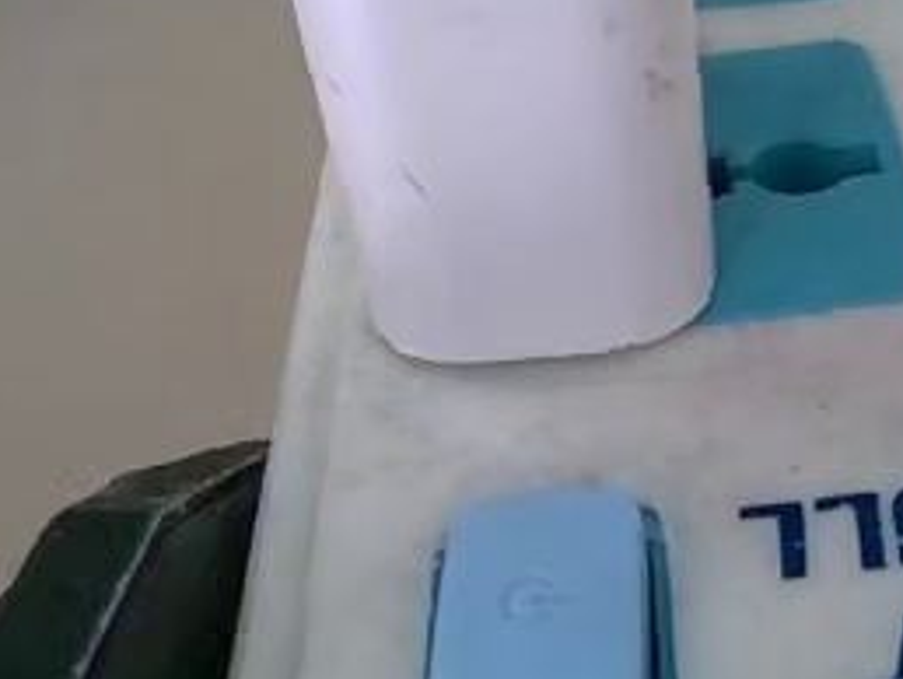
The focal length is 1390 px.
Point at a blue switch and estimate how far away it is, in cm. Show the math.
Location: (544, 649)
Endpoints: (432, 654), (653, 647)
Apparent size = sqrt((653 - 432)^2 + (654 - 647)^2) = 221 px
True size ≈ 1.1 cm
Depth = focal length * true size / apparent size = 1390 * 1.1 / 221 = 6.9 cm
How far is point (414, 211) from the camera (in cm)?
8.1
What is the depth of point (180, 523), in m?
0.079
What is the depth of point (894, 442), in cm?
8.1
